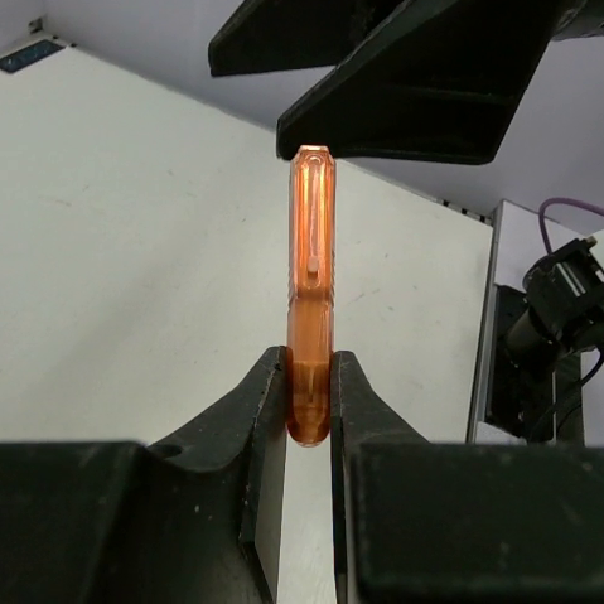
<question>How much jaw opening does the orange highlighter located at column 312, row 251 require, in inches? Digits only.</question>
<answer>0.5</answer>
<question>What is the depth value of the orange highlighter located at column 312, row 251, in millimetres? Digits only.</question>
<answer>138</answer>
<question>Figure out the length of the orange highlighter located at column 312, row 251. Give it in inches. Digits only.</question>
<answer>3.4</answer>
